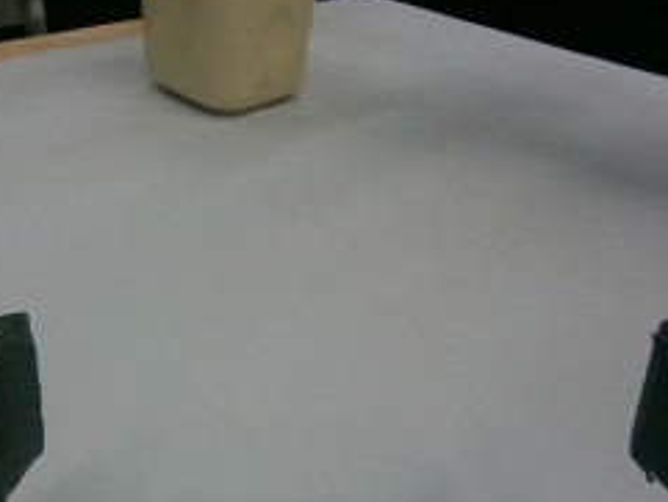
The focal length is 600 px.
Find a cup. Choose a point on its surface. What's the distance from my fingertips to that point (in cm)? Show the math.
Where the fingertips would meet: at (331, 356), depth ≈ 11.4 cm
Cup: at (225, 40), depth ≈ 33.2 cm
Forward = object depth − fingertip depth = 33.2 − 11.4 = 21.8 cm
Right of the fingertips ≈ -4.0 cm
Down from the fingertips ≈ -16.0 cm
Total distance = √(forward² + right² + down²) = √(21.8² + (-4.0)² + (-16.0)²) = 27.3 cm
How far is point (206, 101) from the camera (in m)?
0.358
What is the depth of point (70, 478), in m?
0.166
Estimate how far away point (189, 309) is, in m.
0.226
